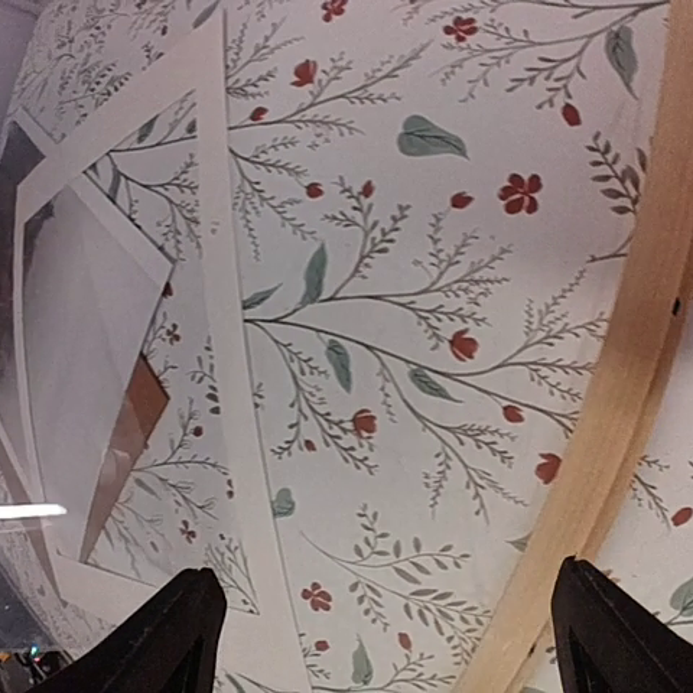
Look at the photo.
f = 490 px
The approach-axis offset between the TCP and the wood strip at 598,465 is 46 mm.
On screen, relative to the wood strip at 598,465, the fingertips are lower.
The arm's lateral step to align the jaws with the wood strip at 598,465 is 66 mm to the right.
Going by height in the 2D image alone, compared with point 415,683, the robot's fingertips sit higher.
